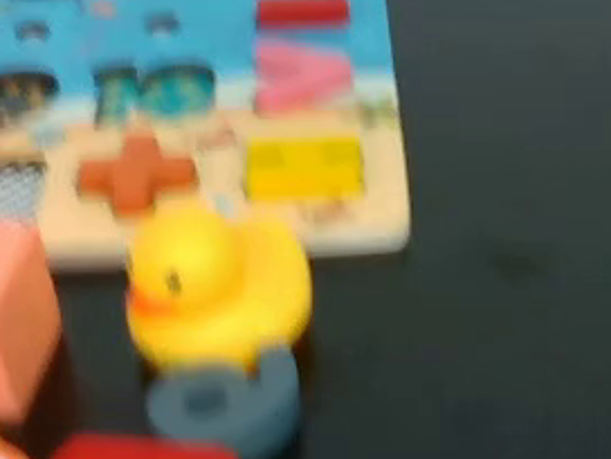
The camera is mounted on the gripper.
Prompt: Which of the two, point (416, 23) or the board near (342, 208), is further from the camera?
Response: point (416, 23)

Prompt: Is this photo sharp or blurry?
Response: The photo is blurry, with soft edges on the objects.

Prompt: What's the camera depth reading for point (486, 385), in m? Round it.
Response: 0.30

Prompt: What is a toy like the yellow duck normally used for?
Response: Playing, often at bath time

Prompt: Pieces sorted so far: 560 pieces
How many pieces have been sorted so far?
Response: 560 pieces

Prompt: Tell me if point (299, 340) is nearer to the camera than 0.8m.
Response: Yes

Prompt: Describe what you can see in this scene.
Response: A yellow toy duck sits on a dark surface in front of a colorful puzzle board with shaped pieces and empty slots. A dark blue-grey curved piece is right in front of the duck. Parts of a pinkish-orange block and something red show at the left and bottom edges.

